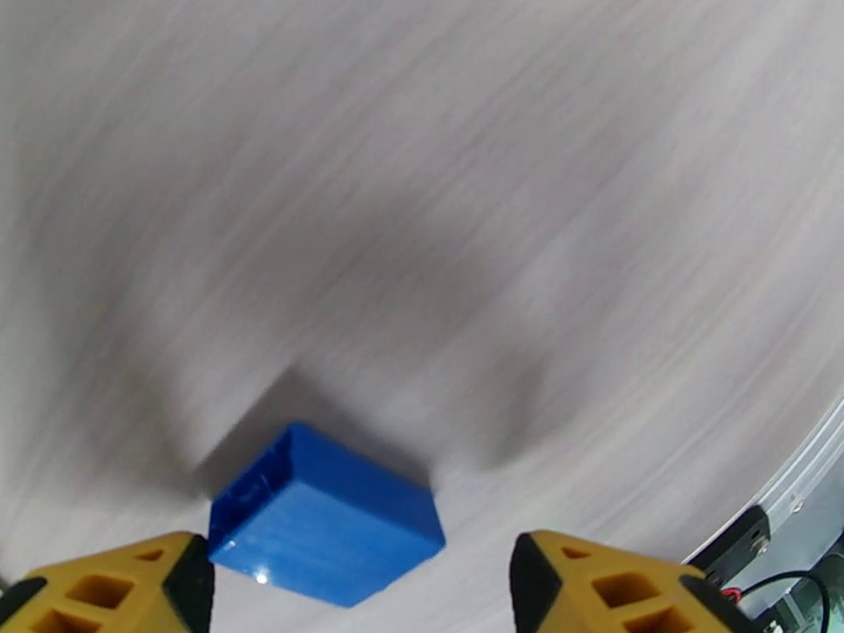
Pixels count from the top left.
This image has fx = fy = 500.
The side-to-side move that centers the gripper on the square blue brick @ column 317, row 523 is 1.1 cm left.
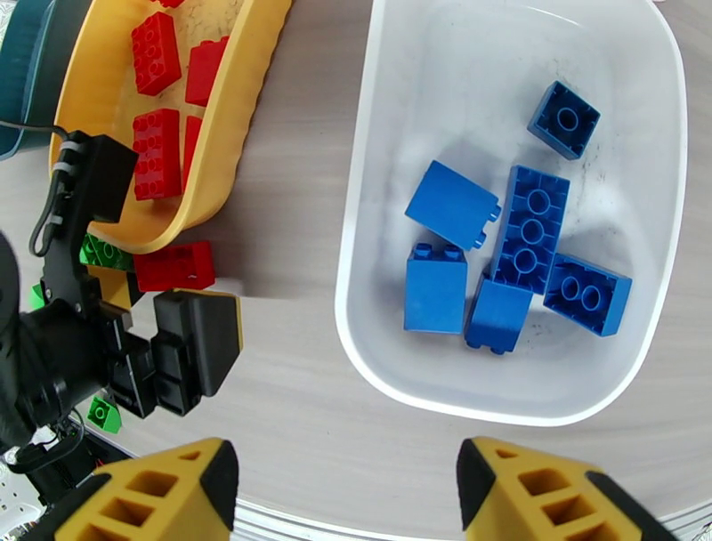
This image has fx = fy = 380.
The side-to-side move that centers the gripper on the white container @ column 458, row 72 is 5.8 cm right.
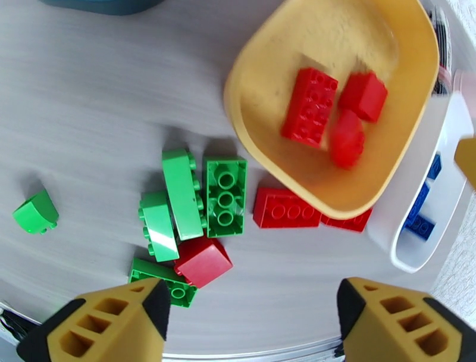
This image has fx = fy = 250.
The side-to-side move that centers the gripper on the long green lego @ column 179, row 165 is 4.8 cm left.
